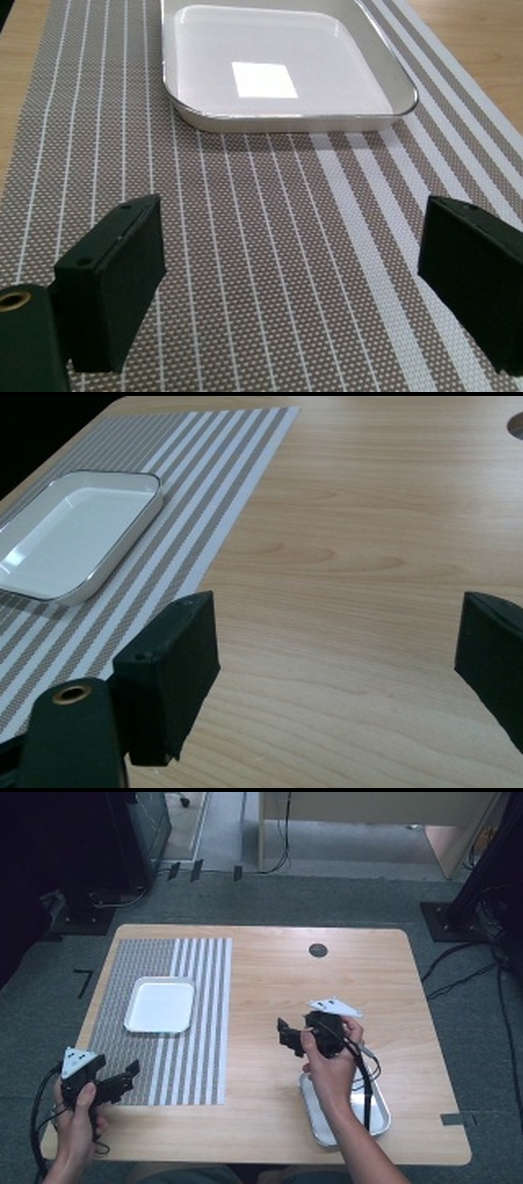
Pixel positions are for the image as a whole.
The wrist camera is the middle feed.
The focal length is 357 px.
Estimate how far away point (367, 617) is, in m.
0.22
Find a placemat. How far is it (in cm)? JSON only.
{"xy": [208, 470], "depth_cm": 35.6}
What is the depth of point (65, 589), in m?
0.30
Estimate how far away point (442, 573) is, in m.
0.23
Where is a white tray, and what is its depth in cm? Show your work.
Position in the image: (64, 535)
Edges: (12, 592), (144, 473)
Apparent size = √((144 - 12)² + (592 - 473)²) = 178 px
Real size ≈ 15.9 cm
Distance from the camera = focal length × real size / apparent size = 357 × 15.9 / 178 = 31.9 cm
